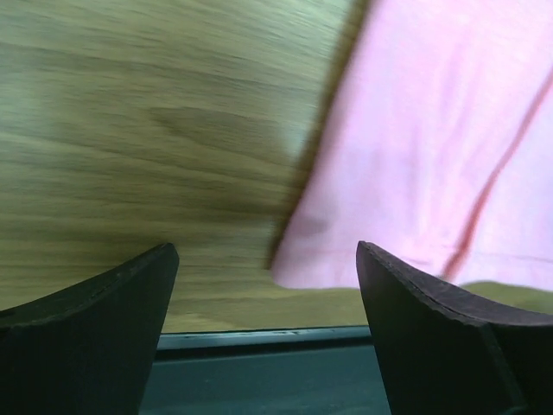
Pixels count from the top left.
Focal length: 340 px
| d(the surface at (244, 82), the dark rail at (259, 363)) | 158 mm |
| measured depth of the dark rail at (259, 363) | 201 mm |
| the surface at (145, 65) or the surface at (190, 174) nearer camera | the surface at (145, 65) |
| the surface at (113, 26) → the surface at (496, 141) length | 188 mm |
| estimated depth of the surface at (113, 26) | 104 mm |
